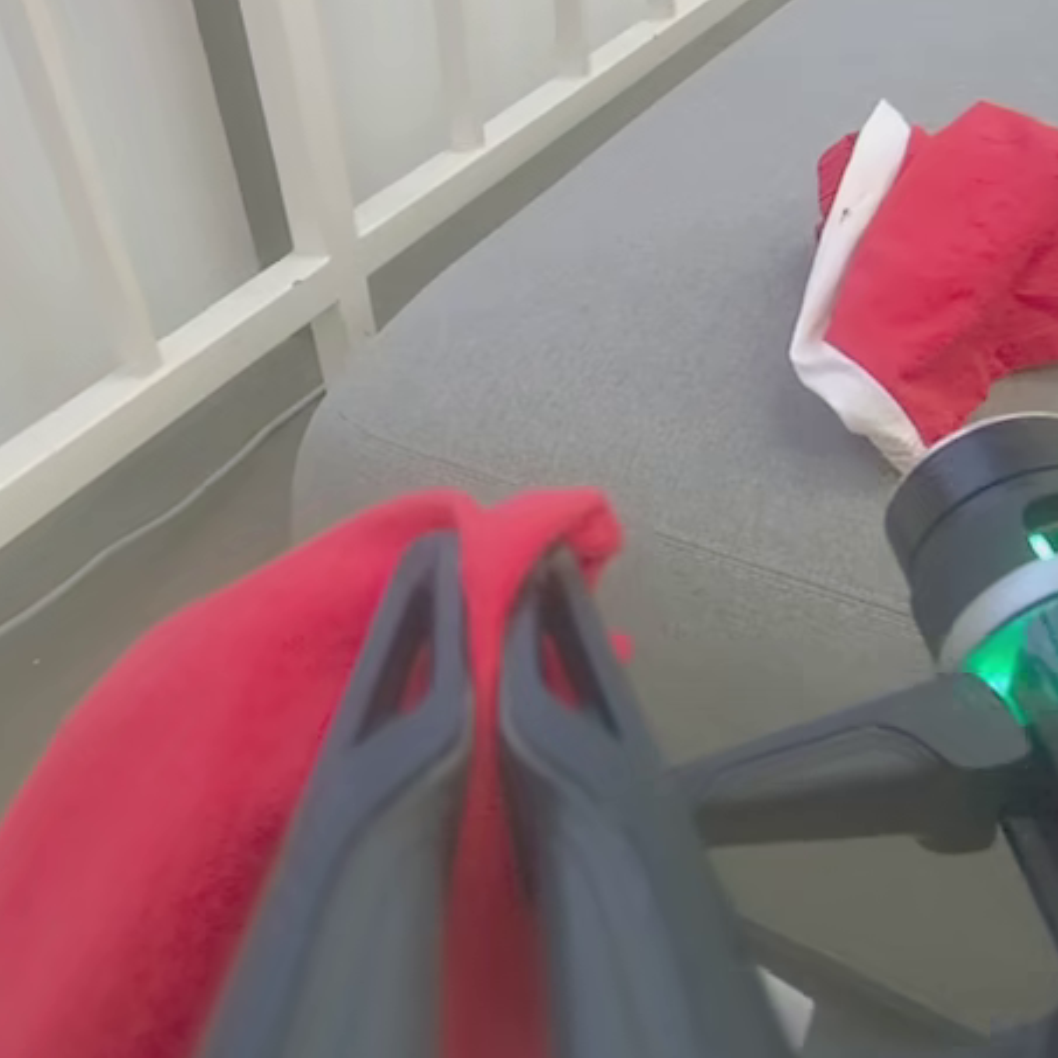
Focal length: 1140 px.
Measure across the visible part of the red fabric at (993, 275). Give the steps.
Real span ~ 13.5 cm
Edges: (911, 134), (1046, 366)
Apparent span = sqrt((1046 - 911)**2 + (366 - 134)**2) = 268 px
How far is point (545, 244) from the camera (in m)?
0.73
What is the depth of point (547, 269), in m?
0.70
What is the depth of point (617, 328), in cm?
63.6
